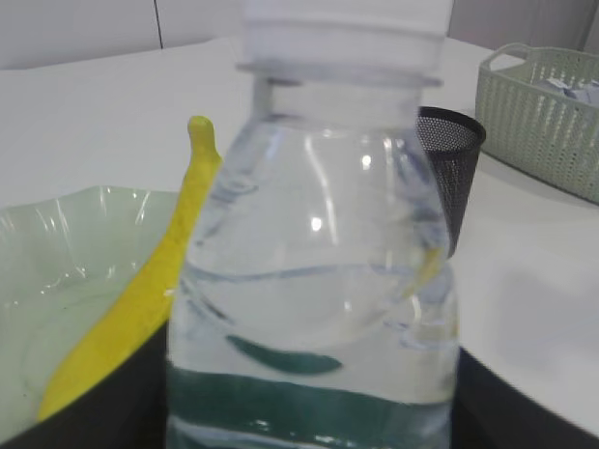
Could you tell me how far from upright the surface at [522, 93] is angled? ~6°.
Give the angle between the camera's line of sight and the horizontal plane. ~36°.
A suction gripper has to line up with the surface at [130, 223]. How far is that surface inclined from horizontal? ~51°.
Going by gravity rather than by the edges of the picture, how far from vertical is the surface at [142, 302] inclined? ~77°.
